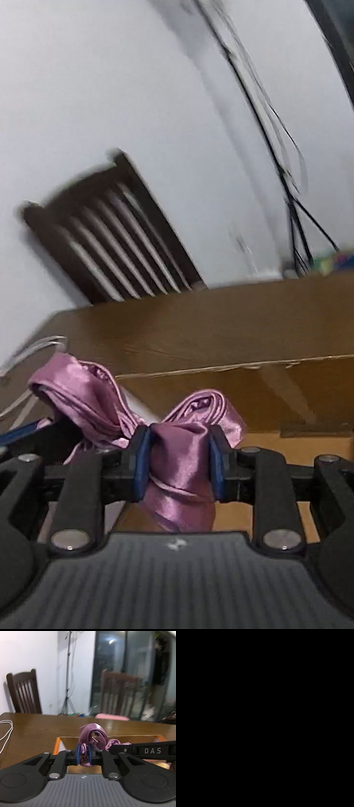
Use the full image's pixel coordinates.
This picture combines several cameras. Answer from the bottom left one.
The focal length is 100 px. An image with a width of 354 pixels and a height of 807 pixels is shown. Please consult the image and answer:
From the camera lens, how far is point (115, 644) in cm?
140.8

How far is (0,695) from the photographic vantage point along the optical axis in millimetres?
433

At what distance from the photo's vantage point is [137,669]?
1.623 metres

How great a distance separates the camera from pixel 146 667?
1568 mm

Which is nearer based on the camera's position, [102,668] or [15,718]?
[15,718]

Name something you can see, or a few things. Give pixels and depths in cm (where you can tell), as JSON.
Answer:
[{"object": "wooden table", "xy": [37, 728], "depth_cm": 38.0}, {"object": "bunched purple satin cloth", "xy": [93, 733]}, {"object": "open cardboard box", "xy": [132, 737], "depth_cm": 28.1}]

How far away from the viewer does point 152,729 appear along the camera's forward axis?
1.482ft

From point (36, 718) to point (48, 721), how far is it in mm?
70

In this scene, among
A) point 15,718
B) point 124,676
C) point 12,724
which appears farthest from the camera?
point 124,676

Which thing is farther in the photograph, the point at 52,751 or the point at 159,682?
the point at 159,682

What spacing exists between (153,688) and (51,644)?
3.053 metres

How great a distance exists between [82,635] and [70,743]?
173.1 centimetres

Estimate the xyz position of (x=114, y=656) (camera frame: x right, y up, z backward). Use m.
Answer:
(0.495, 1.135, -1.527)

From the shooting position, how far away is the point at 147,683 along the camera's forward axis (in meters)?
1.716

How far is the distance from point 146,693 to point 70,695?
1.525 metres

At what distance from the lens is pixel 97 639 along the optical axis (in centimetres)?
136.1

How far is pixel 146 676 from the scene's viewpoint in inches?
65.30

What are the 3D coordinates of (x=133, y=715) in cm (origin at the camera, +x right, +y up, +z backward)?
(101.0, 7.5, -210.8)
